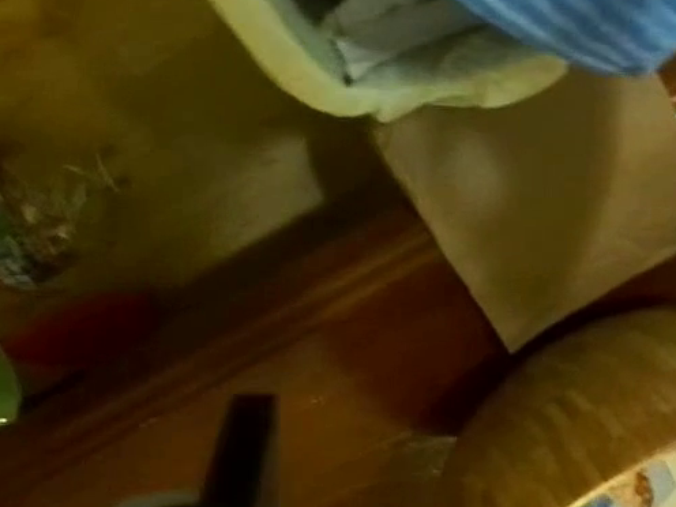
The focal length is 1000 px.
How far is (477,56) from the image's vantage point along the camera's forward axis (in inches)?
13.72

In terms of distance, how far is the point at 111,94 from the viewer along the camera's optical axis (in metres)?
0.562

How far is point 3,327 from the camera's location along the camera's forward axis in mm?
650

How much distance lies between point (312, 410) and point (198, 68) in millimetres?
212

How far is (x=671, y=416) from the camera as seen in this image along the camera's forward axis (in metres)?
0.462

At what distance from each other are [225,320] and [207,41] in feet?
0.518

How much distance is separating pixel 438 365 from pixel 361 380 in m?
0.049

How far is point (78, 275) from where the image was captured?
640mm

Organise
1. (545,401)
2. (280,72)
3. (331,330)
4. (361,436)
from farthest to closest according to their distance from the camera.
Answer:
(361,436)
(331,330)
(545,401)
(280,72)

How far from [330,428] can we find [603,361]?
0.189m

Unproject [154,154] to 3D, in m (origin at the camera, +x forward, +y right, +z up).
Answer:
(0.599, -0.108, 0.058)

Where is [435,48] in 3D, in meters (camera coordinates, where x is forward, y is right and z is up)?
(0.350, 0.034, 0.070)

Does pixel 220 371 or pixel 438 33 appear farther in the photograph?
pixel 220 371

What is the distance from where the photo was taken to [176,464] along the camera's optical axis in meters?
0.605

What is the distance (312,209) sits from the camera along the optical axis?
67.3cm

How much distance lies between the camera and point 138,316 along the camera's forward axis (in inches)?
26.45

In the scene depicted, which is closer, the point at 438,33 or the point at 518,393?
the point at 438,33

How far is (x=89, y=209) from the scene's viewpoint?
1.840 feet

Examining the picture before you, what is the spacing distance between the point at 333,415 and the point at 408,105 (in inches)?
12.02

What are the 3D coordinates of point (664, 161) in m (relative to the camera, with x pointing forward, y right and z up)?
(0.504, 0.164, 0.046)

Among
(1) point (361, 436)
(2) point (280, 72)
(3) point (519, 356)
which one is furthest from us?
(1) point (361, 436)

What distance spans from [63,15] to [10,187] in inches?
3.78
